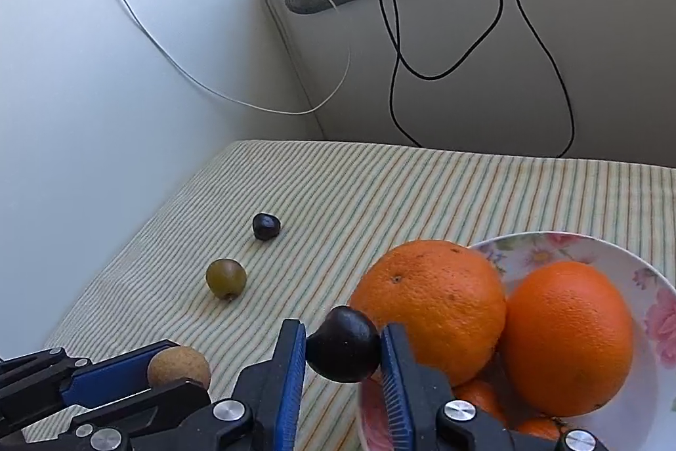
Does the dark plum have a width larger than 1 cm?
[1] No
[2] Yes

[2] Yes

